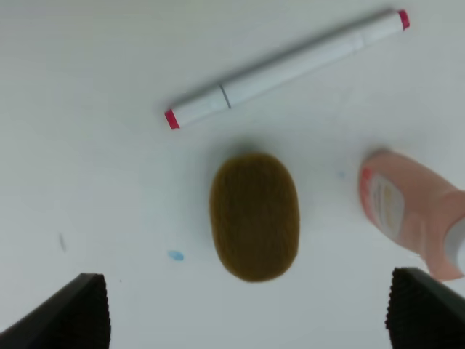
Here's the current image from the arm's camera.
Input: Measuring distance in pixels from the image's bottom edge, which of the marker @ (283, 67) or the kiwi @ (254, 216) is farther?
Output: the marker
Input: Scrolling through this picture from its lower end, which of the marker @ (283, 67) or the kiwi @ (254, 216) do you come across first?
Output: the kiwi
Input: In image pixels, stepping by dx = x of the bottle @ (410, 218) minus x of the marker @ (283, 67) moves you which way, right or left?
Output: right
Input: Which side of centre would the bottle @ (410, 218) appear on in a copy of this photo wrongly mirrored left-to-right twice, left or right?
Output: right
